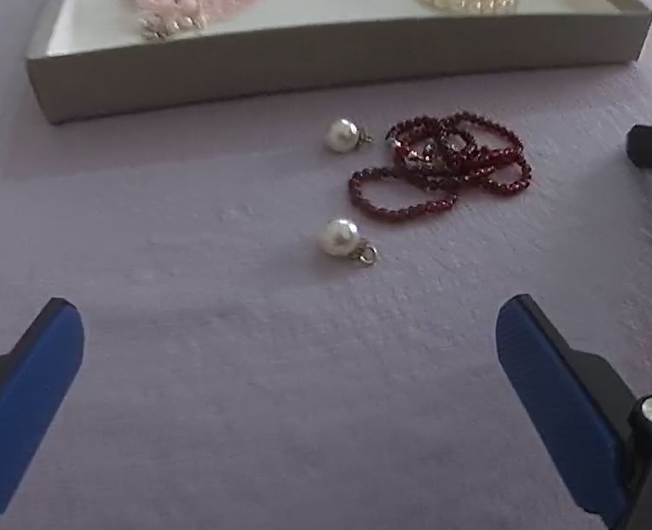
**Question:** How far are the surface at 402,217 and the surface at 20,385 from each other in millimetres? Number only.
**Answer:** 136

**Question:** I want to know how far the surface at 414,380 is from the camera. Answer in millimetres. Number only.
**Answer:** 150

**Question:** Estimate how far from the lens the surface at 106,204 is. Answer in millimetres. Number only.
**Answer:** 180

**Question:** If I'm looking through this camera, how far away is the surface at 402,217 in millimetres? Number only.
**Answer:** 182

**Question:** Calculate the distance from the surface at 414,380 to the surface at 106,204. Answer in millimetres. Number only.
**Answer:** 123

